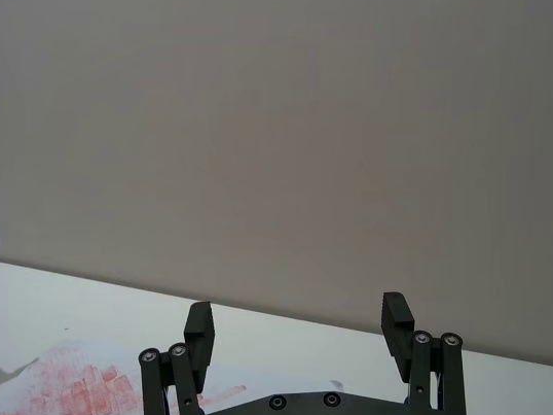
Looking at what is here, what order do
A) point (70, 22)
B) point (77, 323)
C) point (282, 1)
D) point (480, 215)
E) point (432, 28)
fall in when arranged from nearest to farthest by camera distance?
point (432, 28) < point (282, 1) < point (480, 215) < point (70, 22) < point (77, 323)

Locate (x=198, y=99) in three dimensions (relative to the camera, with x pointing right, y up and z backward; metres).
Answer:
(-0.074, 0.104, -0.390)

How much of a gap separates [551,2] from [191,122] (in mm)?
312

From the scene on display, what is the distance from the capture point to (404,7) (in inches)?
12.24

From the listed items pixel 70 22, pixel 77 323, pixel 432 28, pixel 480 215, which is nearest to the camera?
pixel 432 28

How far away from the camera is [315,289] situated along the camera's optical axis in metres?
0.442

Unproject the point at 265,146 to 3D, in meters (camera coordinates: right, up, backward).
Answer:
(-0.010, 0.059, -0.391)

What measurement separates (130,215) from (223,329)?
169 millimetres

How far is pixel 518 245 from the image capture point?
36.1 cm

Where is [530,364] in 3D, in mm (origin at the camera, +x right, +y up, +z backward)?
(253, -156, -394)

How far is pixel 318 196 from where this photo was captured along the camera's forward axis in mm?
397

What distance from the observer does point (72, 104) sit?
0.432 m

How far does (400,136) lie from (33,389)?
1.297ft

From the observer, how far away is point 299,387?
370 mm

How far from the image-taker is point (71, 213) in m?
0.497

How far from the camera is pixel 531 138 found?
0.322 meters

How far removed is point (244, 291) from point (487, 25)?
13.85 inches

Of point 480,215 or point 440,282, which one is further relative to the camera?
point 440,282

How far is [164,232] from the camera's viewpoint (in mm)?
468

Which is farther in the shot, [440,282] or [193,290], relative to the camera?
[193,290]

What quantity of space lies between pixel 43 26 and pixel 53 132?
0.361ft

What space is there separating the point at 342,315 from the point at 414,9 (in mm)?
307

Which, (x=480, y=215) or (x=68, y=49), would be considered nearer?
(x=480, y=215)
